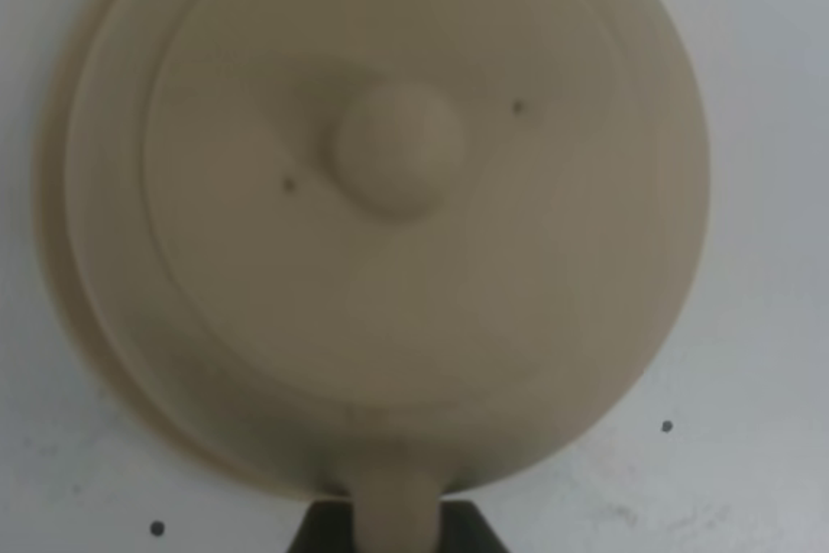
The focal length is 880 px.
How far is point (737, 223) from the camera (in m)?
0.183
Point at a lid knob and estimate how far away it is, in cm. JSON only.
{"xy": [397, 145], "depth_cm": 15.8}
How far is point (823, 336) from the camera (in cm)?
18.8
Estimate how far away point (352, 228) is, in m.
0.159
